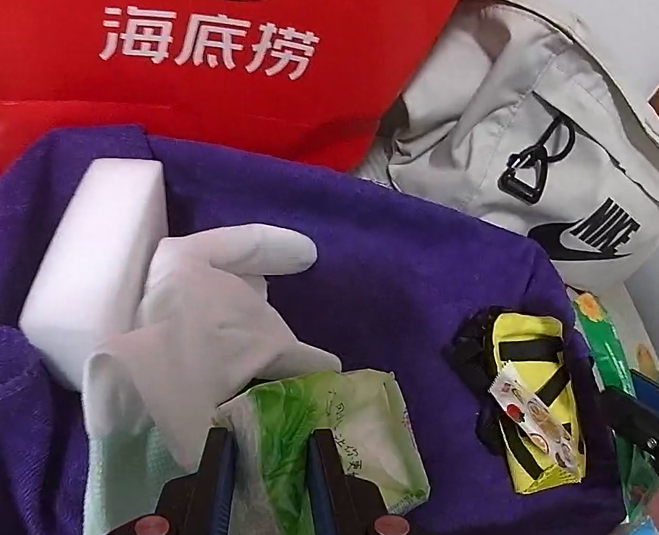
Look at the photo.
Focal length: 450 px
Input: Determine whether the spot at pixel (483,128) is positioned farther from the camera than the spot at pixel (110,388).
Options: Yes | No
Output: Yes
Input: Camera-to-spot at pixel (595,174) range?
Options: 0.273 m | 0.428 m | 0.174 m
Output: 0.273 m
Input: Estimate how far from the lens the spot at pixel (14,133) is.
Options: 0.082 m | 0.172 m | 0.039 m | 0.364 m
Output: 0.172 m
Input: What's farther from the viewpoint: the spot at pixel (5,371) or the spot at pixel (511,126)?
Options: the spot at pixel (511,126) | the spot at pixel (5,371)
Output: the spot at pixel (511,126)
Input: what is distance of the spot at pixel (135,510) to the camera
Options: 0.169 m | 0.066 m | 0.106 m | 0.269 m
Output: 0.106 m
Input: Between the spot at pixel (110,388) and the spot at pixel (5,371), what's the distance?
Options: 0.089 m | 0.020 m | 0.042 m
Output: 0.042 m
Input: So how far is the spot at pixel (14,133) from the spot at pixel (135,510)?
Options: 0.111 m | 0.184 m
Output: 0.184 m
